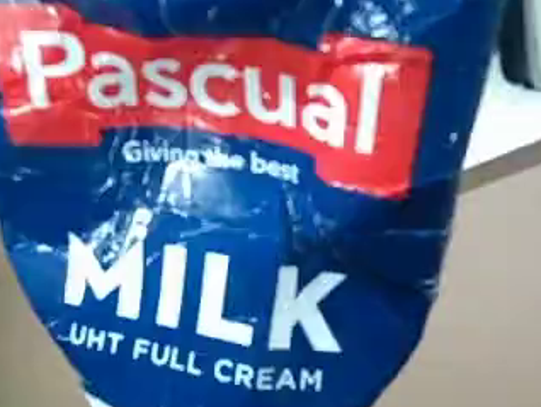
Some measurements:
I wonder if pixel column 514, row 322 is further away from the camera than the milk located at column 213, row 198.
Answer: yes
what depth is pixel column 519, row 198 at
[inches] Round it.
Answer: 14 in from the camera.
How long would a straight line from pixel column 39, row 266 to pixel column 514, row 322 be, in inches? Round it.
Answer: Best guess: 12 in.
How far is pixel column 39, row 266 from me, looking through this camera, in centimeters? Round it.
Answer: 8 cm or so.
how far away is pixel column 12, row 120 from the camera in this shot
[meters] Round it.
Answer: Close to 0.07 m.
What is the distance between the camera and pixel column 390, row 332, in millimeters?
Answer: Looks like 77 mm.
